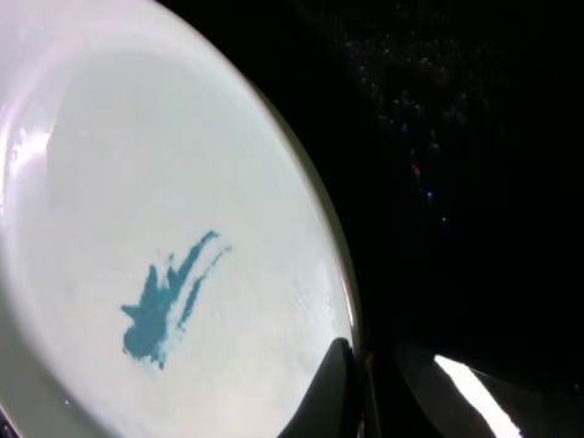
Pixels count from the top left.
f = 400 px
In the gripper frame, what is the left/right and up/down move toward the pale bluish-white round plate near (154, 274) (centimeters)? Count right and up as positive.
[-6.4, +0.0]
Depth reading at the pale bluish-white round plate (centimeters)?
13.2
